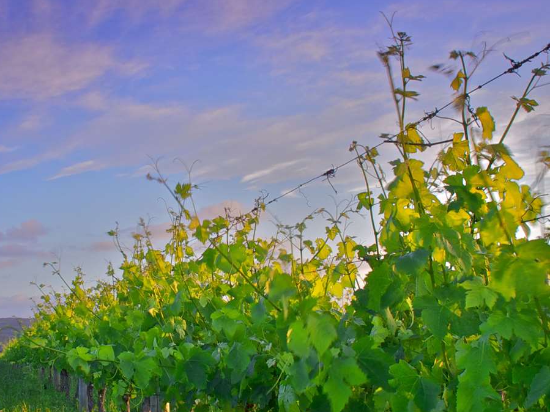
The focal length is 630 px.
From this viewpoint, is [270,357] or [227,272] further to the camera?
[227,272]

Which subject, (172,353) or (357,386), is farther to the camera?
(172,353)

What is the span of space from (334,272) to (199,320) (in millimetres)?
1649

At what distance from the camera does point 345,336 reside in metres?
2.42

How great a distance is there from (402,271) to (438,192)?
2.59ft

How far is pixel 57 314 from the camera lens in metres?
11.0

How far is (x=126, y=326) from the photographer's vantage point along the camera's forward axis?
18.7 feet

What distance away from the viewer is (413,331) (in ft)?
9.71

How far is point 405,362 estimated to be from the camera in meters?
2.32

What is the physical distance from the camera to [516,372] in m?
2.06

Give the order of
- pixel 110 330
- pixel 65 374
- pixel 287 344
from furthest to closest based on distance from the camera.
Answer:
pixel 65 374
pixel 110 330
pixel 287 344

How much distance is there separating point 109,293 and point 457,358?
8.95m

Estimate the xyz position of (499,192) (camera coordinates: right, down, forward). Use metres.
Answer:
(0.81, -0.04, 2.40)

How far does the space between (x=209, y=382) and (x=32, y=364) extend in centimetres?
1657

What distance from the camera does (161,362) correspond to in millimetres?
3566

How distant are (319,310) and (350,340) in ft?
2.21

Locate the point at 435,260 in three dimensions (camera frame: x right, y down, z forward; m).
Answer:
(0.59, 0.21, 2.40)

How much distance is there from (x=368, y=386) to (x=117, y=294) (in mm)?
5429

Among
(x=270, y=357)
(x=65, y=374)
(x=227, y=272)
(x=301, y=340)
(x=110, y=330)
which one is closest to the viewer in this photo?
(x=301, y=340)

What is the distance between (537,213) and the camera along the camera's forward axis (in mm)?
2694

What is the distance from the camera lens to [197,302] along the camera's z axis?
13.6 feet

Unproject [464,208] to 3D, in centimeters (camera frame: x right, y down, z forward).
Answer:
(71, 2, 247)
